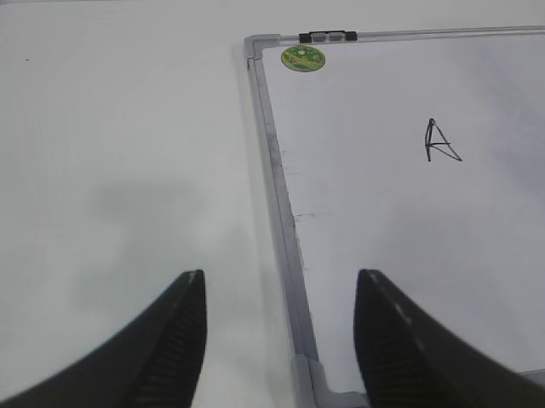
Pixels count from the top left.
does the camera sit more than 10 cm from the spot at 25,380
=> Yes.
Distance from camera: which is greater, the spot at 28,329 or the spot at 134,231? Tell me briefly.
=> It would be the spot at 134,231.
I need to know if the spot at 318,171 is closer than 20 cm to the camera.
=> No.
the depth at the spot at 174,275? In centimetres, please. Tell me briefly.
=> Close to 34.2 cm.
